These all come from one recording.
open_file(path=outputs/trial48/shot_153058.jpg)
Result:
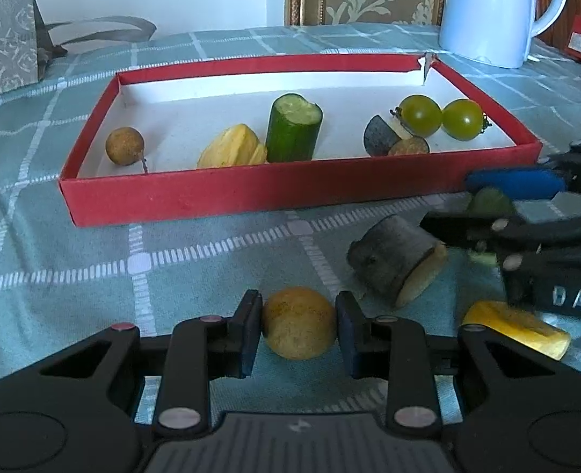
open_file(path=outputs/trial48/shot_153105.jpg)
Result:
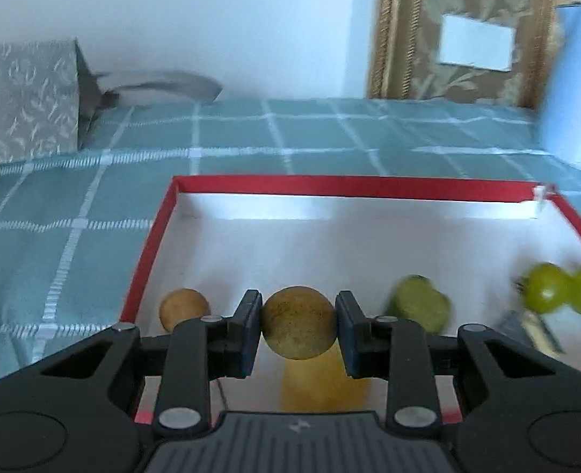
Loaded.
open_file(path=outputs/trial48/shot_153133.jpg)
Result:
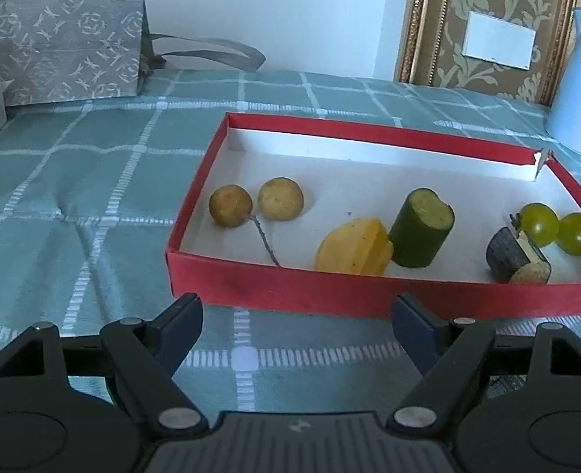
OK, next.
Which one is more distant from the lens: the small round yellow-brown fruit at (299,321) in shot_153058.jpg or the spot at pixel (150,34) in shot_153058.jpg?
The spot at pixel (150,34) in shot_153058.jpg is farther.

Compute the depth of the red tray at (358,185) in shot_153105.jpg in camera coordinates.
Around 296 mm.

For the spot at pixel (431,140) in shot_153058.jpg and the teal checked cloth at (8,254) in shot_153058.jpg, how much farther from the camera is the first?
I'd say 112 mm.

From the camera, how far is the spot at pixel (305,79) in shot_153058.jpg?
Estimated at 364 mm.

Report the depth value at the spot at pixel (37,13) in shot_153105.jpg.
The spot at pixel (37,13) in shot_153105.jpg sits about 505 mm away.

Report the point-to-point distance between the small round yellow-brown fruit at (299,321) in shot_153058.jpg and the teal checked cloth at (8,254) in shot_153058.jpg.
Straight line: 175 mm.

